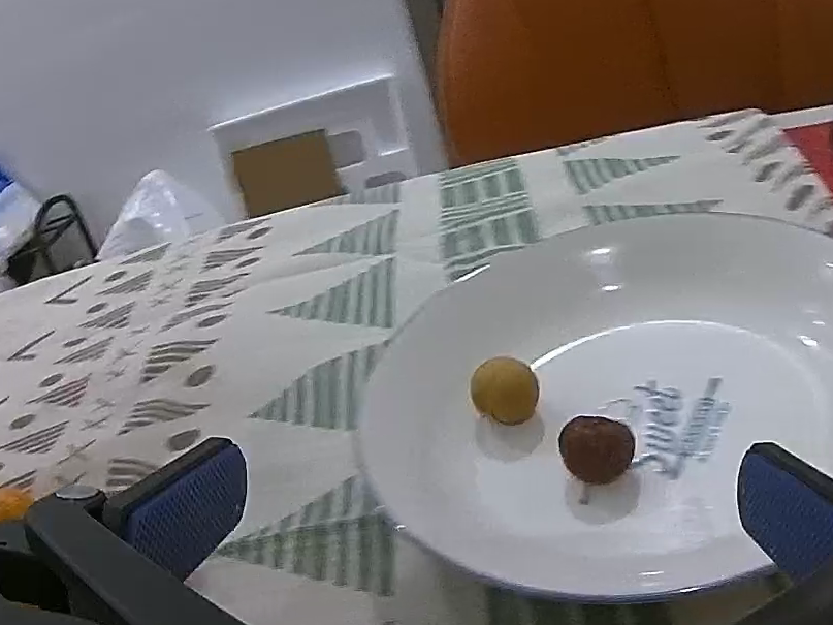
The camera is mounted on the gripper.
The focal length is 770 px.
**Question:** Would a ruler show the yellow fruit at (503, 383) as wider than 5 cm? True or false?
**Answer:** false

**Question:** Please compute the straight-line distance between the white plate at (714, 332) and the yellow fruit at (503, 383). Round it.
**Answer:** about 9 cm

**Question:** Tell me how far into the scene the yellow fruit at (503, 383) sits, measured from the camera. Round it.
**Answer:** about 29 cm

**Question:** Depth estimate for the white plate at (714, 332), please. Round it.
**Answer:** about 31 cm

